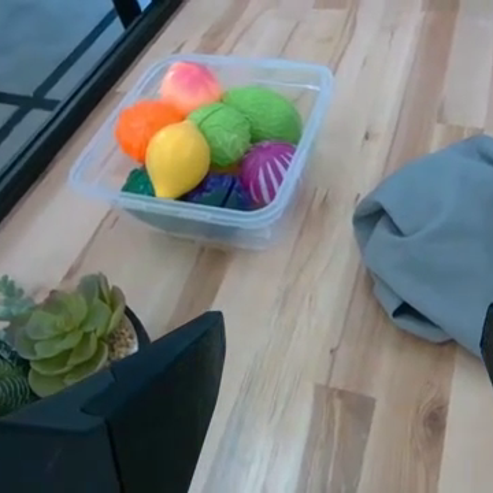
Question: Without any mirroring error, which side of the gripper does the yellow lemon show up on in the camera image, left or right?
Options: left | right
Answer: left

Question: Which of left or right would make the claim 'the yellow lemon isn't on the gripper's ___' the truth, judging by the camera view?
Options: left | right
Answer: right

